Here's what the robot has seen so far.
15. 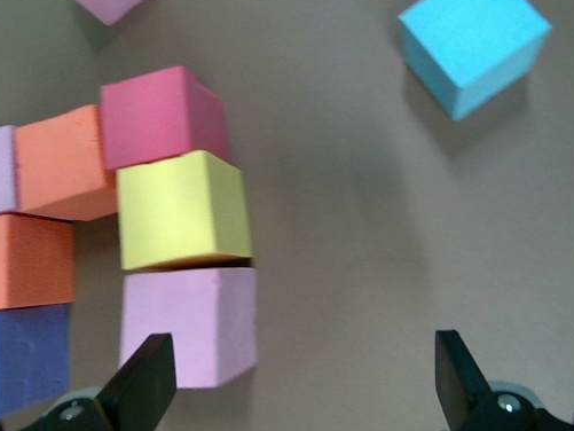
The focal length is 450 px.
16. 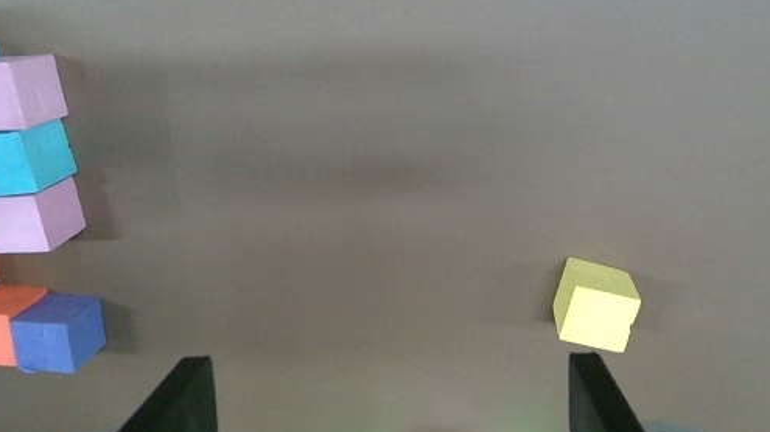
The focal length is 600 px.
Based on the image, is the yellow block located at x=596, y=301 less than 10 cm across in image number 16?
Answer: Yep
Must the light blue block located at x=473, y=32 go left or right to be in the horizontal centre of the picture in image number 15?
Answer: left
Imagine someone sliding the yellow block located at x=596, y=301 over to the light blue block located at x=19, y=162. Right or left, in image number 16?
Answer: left
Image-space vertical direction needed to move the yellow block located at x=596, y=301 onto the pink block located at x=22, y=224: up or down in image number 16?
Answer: up
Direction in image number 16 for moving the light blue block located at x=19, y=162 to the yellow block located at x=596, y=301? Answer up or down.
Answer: down
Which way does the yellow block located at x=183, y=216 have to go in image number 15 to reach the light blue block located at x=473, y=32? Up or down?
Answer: up
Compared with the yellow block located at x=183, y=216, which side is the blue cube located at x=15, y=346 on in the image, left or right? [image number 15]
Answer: left
